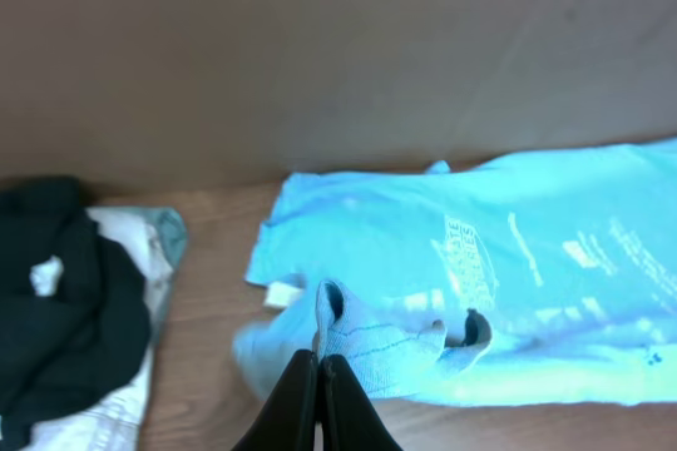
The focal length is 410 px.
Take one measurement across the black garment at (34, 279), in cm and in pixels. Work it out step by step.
Actual span ≈ 22.4 cm
Endpoints: (34, 182), (34, 422)
Span in the image = 422 - 182 = 240 px
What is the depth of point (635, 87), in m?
0.426
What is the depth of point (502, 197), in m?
0.510
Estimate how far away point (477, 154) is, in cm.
52.5
